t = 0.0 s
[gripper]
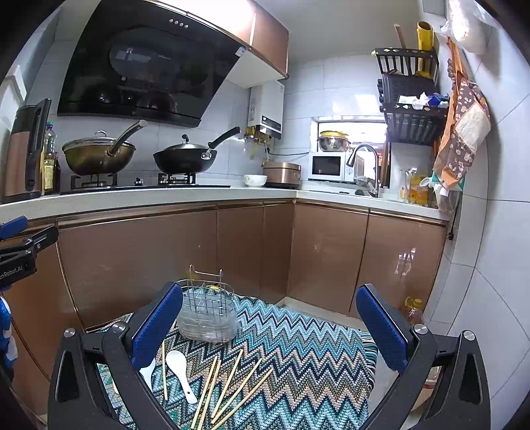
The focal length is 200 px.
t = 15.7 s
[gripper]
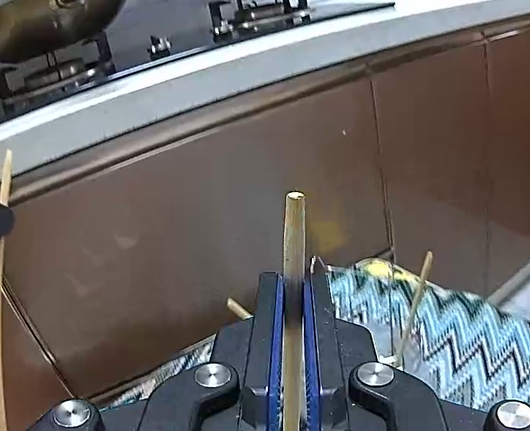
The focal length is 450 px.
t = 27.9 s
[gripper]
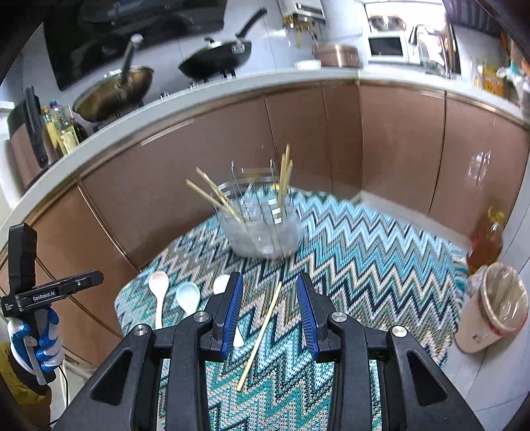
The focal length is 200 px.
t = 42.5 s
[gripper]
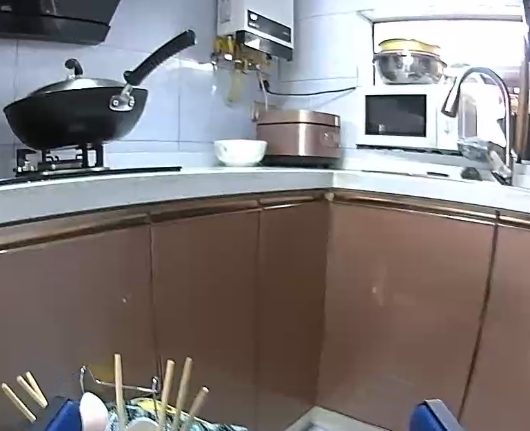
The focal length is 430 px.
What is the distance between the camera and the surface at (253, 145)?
Roughly 1.44 m
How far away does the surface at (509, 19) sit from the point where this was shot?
Roughly 1.29 m
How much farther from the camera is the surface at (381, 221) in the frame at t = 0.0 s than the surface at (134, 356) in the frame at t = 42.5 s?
0.30 m
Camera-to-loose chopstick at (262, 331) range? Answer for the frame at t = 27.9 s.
Roughly 0.28 m
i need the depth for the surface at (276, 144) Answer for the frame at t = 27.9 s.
Roughly 0.64 m
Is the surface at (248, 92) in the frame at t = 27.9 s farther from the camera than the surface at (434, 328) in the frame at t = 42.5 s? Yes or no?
No
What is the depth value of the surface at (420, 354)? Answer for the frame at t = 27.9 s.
Roughly 0.05 m
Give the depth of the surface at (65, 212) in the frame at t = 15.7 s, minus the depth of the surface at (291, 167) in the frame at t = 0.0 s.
-1.09 m
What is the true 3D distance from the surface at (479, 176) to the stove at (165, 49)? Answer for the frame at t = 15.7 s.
Roughly 0.64 m
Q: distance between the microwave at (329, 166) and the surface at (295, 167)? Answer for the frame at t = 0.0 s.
Roughly 0.29 m
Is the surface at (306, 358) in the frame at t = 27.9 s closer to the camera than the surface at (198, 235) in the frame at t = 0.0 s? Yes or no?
Yes
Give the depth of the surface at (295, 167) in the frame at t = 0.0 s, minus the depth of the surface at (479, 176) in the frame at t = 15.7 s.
0.77 m
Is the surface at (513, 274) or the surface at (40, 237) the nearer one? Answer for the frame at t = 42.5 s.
The surface at (40, 237)
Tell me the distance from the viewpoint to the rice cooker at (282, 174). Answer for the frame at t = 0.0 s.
Roughly 1.57 m
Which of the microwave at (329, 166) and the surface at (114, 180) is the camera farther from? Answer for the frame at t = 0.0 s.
The microwave at (329, 166)
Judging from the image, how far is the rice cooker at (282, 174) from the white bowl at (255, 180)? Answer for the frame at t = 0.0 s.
Roughly 0.23 m
